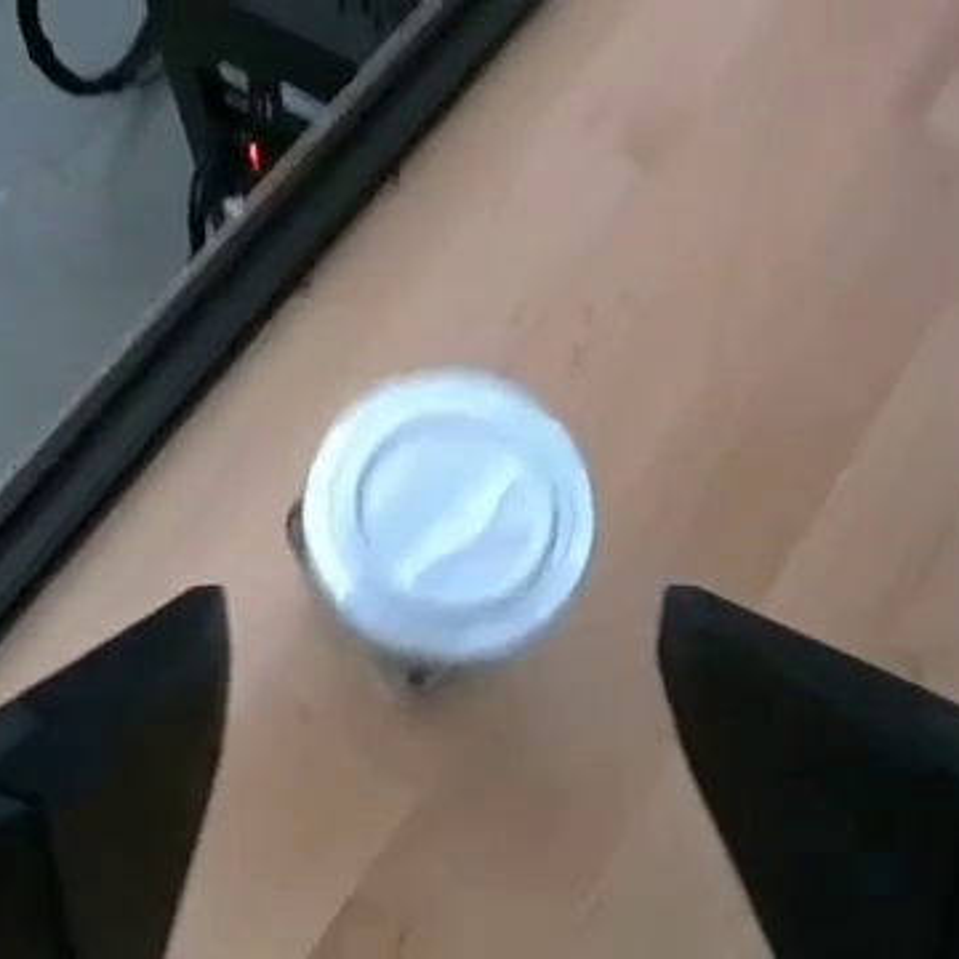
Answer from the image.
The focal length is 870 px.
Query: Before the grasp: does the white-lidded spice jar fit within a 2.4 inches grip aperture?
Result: Yes
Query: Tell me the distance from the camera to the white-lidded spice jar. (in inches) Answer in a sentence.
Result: From the viewpoint of this photo, the white-lidded spice jar is 5 inches away.
